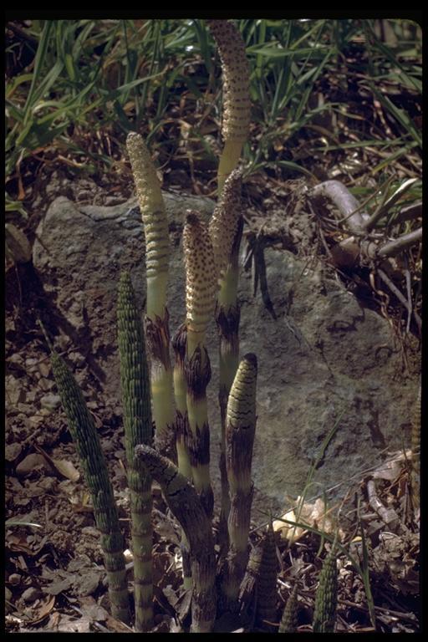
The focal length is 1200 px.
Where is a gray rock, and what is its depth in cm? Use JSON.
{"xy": [284, 340], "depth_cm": 129.3}
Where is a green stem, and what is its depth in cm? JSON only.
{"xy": [135, 437], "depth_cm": 98.9}
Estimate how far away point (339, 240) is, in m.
1.398
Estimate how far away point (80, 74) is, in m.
1.442
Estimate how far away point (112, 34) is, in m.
1.495
